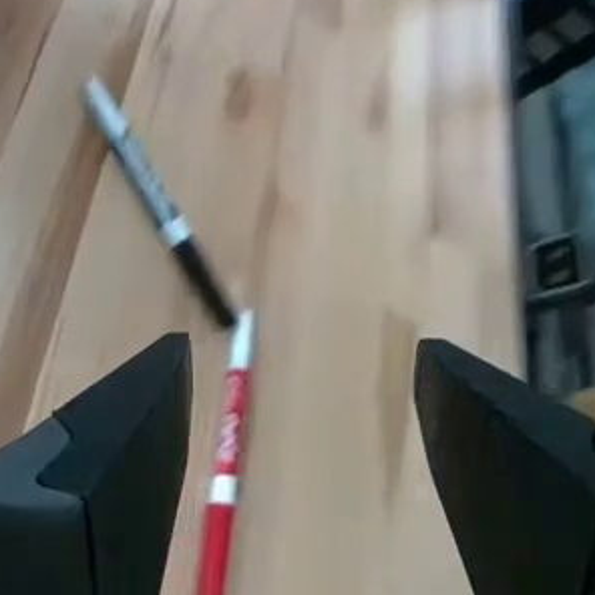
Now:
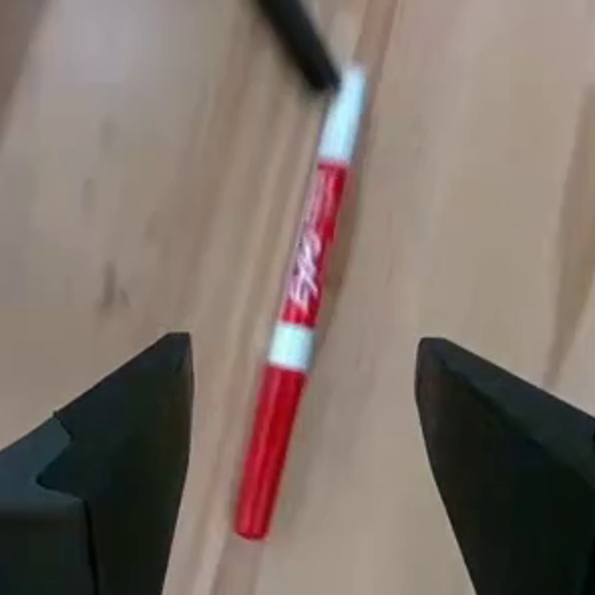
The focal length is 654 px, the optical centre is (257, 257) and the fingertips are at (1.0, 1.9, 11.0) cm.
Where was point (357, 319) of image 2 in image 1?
[261, 472]
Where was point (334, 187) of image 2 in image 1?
[242, 384]
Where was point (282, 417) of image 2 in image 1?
[223, 537]
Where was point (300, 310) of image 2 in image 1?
[227, 465]
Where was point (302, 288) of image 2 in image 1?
[228, 449]
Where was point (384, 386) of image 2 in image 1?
[282, 518]
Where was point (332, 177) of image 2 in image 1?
[240, 377]
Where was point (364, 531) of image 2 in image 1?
out of view
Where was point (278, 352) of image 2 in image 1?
[215, 495]
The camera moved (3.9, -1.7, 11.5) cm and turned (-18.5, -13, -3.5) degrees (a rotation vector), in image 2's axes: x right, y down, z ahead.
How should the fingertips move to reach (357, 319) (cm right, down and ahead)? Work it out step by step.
Same point in image 1: (261, 472)
Lens distortion: small
With the camera's turn undone = (261, 472) rotated by (18.5, 13, 3.5) degrees = (403, 260)
Shift in y = 260 - 319 = -59 px
Pixels from centre = 260 - 257 = 3 px
Depth = (focal length * move down - pixels from centre * move ahead) / shift = (654 * (-1.7) - 3 * 11.5) / (-59) = (-1111.8 - 34.5) / (-59) = -1146.3 / (-59) = 19.4 cm
Right of the camera = (x - centre x) * depth / focal length = (357 - 257) * 19.4 / 654 = 3.0 cm
Down from the camera = (y - centre y) * depth / focal length = (319 - 257) * 19.4 / 654 = 1.8 cm
From the fingertips = (right, down, depth) - fingertips = (3.0, 1.8, 19.4) - (1.0, 1.9, 11.0) = (2.0, -0.1, 8.4) cm
Would the fingertips close on that exact spot? no
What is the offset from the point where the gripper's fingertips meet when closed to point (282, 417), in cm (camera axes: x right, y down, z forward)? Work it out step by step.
Same point in image 1: (223, 537)
Lens distortion: small
With the camera's turn undone = (223, 537) rotated by (18.5, 13, 3.5) degrees = (361, 314)
Shift in y = 314 - 417 = -103 px
Pixels from centre = 314 - 257 = 57 px
Depth = (focal length * move down - pixels from centre * move ahead) / shift = (654 * (-1.7) - 57 * 11.5) / (-103) = (-1111.8 - 655.5) / (-103) = -1767.3 / (-103) = 17.2 cm
Right of the camera = (x - centre x) * depth / focal length = (282 - 257) * 17.2 / 654 = 0.7 cm
Down from the camera = (y - centre y) * depth / focal length = (417 - 257) * 17.2 / 654 = 4.2 cm
From the fingertips = (right, down, depth) - fingertips = (0.7, 4.2, 17.2) - (1.0, 1.9, 11.0) = (-0.3, 2.3, 6.2) cm
Would the fingertips close on that exact spot? no
